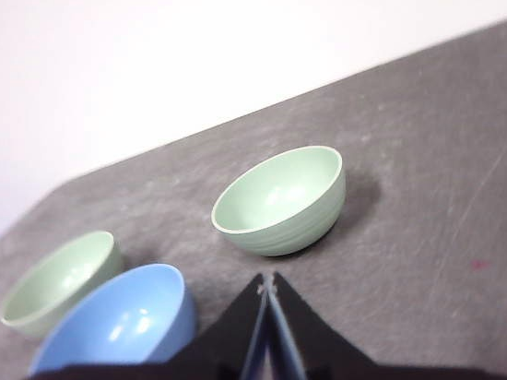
Sideways adjustment for the blue bowl at x=118, y=326? Use a full sentence.

The horizontal offset in the image from the tool tip to the blue bowl at x=118, y=326 is 138 millimeters left.

What's the forward offset of the blue bowl at x=118, y=326 from the fingertips along the tool axis? Use a full sentence.

In the pointing direction, the distance still to close between the jaws and the blue bowl at x=118, y=326 is 203 millimeters.

Which vertical adjustment, up or down in the camera picture, aims the jaws straight at the blue bowl at x=118, y=326? Use a full sentence.

To be aimed dead at the blue bowl at x=118, y=326, I should move in my camera view down.

